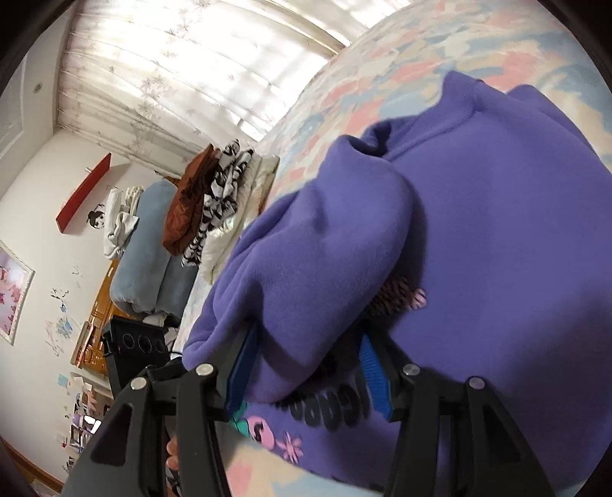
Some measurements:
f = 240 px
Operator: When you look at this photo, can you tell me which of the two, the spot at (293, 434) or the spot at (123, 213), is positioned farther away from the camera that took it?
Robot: spot at (123, 213)
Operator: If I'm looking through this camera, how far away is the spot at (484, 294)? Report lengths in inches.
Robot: 3.4
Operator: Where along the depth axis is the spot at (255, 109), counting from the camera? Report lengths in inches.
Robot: 46.3
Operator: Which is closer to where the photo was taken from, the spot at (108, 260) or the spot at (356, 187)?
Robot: spot at (356, 187)
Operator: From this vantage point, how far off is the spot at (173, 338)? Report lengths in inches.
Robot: 33.8
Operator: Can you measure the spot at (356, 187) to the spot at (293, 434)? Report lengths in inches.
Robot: 6.4
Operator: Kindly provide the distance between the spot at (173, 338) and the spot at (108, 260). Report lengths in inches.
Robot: 35.5
